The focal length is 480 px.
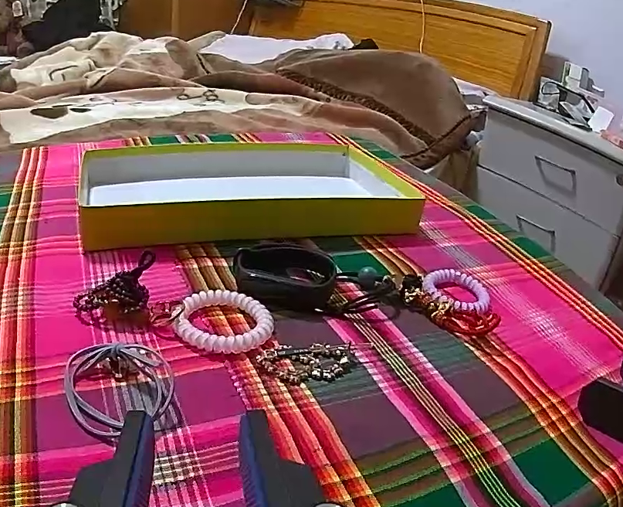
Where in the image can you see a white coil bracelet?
(224, 321)

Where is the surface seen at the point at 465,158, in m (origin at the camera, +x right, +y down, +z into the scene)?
(0.372, -0.225, 1.073)

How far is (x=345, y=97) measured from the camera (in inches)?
45.30

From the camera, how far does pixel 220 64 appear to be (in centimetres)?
155.9

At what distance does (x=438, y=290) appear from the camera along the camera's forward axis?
338 mm

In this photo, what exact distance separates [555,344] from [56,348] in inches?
12.58

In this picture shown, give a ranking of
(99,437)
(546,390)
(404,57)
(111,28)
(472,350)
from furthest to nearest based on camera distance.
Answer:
(111,28) > (404,57) > (472,350) > (546,390) > (99,437)

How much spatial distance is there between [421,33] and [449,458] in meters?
1.622

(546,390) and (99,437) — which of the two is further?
(546,390)

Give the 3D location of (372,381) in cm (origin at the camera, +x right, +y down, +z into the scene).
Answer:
(3.3, 6.5, 24.0)

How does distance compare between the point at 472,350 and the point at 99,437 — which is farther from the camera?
the point at 472,350

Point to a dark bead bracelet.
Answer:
(116, 292)

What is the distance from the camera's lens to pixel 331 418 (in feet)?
0.694

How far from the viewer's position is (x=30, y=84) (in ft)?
3.746

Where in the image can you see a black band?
(286, 277)

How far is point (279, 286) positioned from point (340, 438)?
0.108 m

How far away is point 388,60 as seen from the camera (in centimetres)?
111.5

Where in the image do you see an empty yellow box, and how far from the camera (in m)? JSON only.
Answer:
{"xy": [245, 219], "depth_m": 0.345}

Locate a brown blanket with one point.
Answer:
[52, 109]

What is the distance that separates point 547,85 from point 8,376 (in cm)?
144.4

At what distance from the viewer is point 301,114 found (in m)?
1.112

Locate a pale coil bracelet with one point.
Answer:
(458, 292)

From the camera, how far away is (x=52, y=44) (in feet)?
6.764
